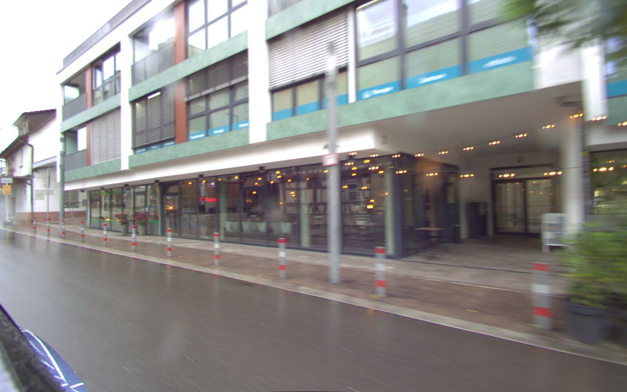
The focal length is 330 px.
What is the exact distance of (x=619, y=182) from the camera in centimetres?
819

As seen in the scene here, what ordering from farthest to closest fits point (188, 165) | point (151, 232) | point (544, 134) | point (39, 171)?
point (39, 171), point (151, 232), point (188, 165), point (544, 134)

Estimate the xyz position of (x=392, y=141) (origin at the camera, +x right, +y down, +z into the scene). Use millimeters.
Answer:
(2045, -1276, 7999)

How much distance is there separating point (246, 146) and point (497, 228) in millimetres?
10352

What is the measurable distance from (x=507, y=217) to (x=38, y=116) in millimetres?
33617

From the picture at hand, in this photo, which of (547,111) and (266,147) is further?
(266,147)

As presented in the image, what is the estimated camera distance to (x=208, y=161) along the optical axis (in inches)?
432

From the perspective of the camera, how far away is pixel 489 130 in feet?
28.0

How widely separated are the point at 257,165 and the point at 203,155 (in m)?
2.21

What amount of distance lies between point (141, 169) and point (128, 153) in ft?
3.14

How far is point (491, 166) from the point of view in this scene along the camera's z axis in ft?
43.1

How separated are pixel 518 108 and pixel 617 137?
9.24 feet

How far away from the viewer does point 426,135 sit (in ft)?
29.6

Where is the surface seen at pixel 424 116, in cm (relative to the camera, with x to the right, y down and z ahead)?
(251, -164, 705)

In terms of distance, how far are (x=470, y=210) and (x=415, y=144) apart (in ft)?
16.2

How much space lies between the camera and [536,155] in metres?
12.1

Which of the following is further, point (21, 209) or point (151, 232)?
point (21, 209)

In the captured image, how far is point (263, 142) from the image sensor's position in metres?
9.40

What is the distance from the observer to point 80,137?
20200 mm

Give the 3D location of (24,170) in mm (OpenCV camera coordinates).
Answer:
(-20408, -1749, 23429)

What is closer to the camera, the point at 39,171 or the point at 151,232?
the point at 151,232

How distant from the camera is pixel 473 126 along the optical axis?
8.05m

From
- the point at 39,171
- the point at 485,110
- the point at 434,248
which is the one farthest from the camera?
the point at 39,171
